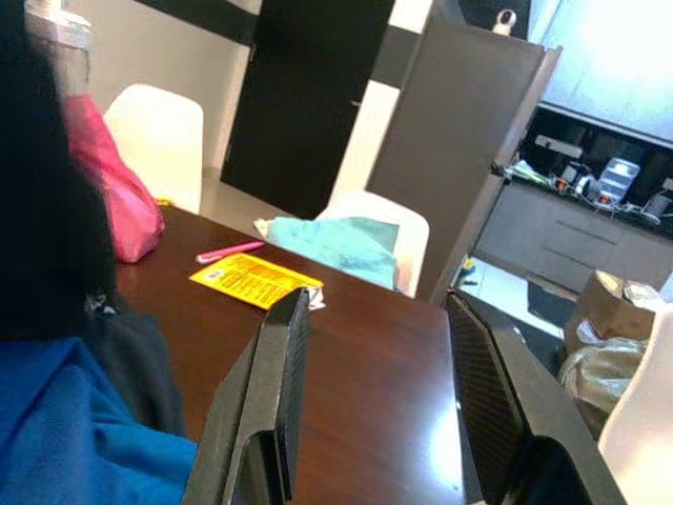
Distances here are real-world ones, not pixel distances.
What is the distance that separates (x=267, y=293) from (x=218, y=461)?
0.428m

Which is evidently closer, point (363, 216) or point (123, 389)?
point (123, 389)

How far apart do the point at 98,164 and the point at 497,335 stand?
507mm

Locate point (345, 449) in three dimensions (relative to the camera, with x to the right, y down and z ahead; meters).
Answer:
(0.006, 0.147, 0.310)

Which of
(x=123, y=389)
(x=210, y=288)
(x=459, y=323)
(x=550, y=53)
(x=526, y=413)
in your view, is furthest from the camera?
(x=550, y=53)

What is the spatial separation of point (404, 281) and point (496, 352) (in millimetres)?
853

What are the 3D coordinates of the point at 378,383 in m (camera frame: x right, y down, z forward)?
(0.038, 0.126, 0.396)

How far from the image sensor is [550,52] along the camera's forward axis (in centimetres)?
153.1

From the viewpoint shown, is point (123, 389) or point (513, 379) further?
point (123, 389)

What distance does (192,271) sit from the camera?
48.6 centimetres

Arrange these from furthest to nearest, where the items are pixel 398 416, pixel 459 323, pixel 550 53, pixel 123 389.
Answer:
pixel 550 53
pixel 398 416
pixel 123 389
pixel 459 323

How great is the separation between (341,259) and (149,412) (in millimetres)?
605

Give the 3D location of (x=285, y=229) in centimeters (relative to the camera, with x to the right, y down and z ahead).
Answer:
(-10.5, -3.5, 86.4)

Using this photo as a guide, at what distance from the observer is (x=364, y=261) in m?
0.867

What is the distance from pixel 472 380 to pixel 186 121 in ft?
4.442

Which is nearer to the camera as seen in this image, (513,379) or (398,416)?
(513,379)

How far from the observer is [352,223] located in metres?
1.003

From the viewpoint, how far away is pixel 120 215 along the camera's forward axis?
0.470m

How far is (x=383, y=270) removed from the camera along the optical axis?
866 mm

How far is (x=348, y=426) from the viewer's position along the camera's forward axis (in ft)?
1.096

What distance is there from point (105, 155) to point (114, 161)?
0.036ft

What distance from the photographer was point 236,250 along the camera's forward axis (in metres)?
0.580

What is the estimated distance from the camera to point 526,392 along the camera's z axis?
2.82 inches
